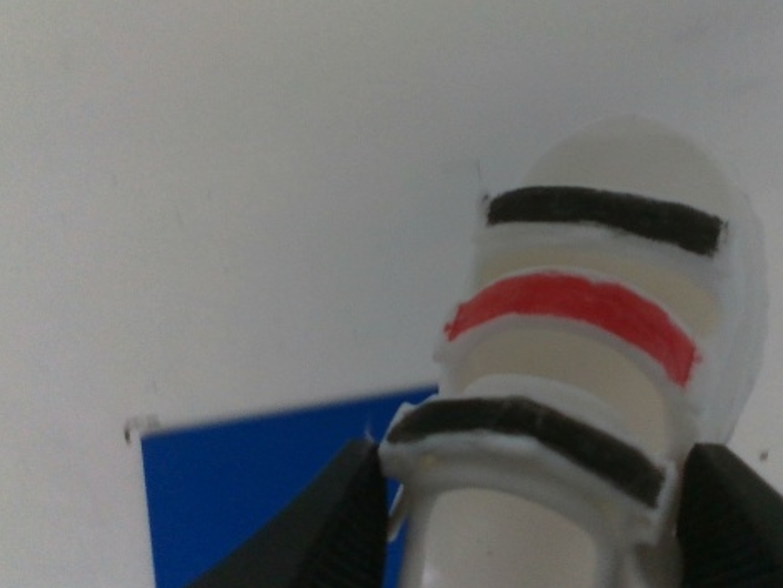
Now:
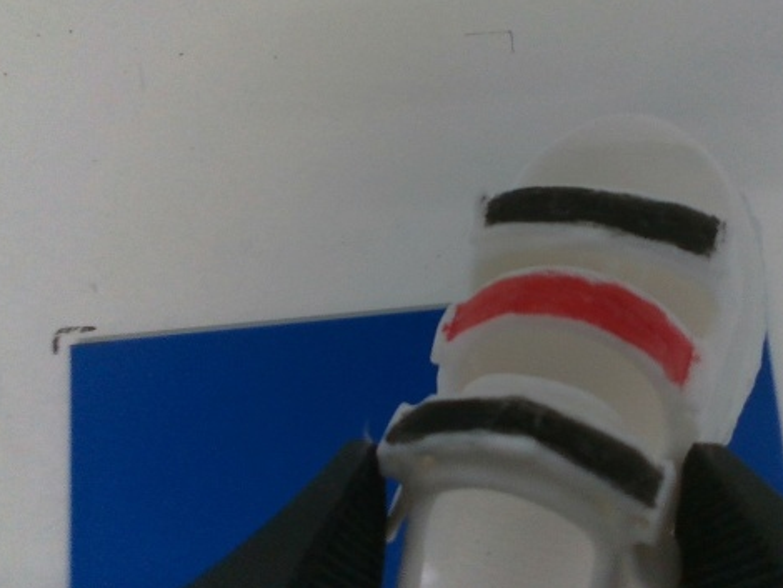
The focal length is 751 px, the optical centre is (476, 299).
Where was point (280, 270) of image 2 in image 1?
[308, 365]
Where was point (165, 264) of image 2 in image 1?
[213, 365]
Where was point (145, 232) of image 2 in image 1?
[194, 340]
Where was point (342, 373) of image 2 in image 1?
hidden
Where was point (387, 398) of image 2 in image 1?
hidden
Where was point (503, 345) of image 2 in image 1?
moved
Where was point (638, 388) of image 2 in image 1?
moved
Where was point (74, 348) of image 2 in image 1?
[143, 440]
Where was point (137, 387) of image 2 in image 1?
[200, 468]
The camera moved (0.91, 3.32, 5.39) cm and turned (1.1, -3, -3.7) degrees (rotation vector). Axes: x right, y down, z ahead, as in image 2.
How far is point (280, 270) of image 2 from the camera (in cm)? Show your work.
Same point in image 1: (308, 365)
Lens distortion: small
Corrected for the turn = (308, 365) rotated by (-1.1, 3, 3.7) degrees = (344, 369)
Parallax in y = 369 - 270 = 99 px
Pixels from centre = 369 - 299 = 70 px
Depth = (focal length × move down - pixels from centre × move ahead) / parallax = (751 × 3.32 - 70 × 5.39) / 99 = (2493.32 - 377.3) / 99 = 2116.02 / 99 = 21.4 cm
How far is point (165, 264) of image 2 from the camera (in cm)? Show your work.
Same point in image 1: (213, 365)
Lens distortion: small
Corrected for the turn = (213, 365) rotated by (-1.1, 3, 3.7) degrees = (252, 363)
Parallax in y = 363 - 264 = 99 px
Pixels from centre = 363 - 299 = 64 px
Depth = (focal length × move down - pixels from centre × move ahead) / parallax = (751 × 3.32 - 64 × 5.39) / 99 = (2493.32 - 344.96) / 99 = 2148.36 / 99 = 21.7 cm
